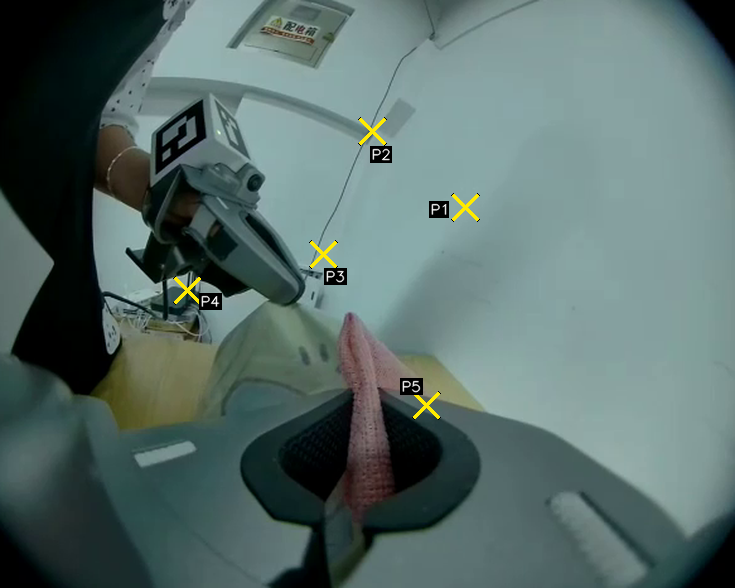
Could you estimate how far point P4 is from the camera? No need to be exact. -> Roughly 769 millimetres from the viewpoint.
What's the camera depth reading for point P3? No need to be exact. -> Roughly 1016 millimetres from the viewpoint.
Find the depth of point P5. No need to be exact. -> That's 82 millimetres.
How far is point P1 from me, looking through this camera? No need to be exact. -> About 441 millimetres from the camera.
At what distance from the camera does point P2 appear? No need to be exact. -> The depth is 783 millimetres.
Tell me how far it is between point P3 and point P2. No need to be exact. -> Just about 691 millimetres.
